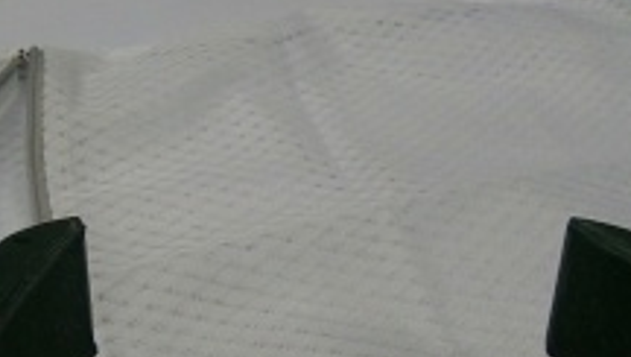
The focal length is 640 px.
Q1. What's the z-distance of the spot at 267,42 from the camera? Give it in inches.
A1. about 12 inches

Q2. The spot at 389,258 closer than the spot at 159,33? (yes/no)
A2. yes

Q3. Depth reading at the spot at 176,317? Give it in inches.
A3. about 7 inches

Q4. Range to the spot at 527,136? Give it in inches.
A4. about 10 inches

Q5. depth from camera for the spot at 127,80
Give it in inches.
A5. about 11 inches

